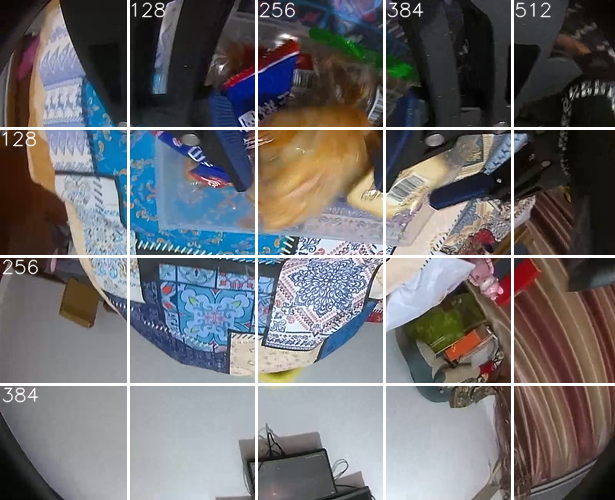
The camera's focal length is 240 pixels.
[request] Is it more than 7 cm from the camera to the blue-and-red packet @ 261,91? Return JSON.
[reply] {"estimate": true}
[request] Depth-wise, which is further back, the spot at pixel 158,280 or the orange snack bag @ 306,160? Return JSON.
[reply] {"estimate": "spot at pixel 158,280"}
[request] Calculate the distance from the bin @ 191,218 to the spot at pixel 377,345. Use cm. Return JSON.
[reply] {"estimate_cm": 158.6}
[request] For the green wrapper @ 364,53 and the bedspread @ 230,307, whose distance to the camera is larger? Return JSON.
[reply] {"estimate": "bedspread"}
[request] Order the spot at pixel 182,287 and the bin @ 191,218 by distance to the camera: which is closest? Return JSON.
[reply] {"estimate": "bin @ 191,218"}
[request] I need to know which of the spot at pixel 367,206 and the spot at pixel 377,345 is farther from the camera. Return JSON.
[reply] {"estimate": "spot at pixel 377,345"}
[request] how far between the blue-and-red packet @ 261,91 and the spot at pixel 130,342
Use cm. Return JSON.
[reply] {"estimate_cm": 138.0}
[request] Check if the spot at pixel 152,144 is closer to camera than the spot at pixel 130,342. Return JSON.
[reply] {"estimate": true}
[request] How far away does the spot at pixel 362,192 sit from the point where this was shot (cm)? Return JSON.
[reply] {"estimate_cm": 16.8}
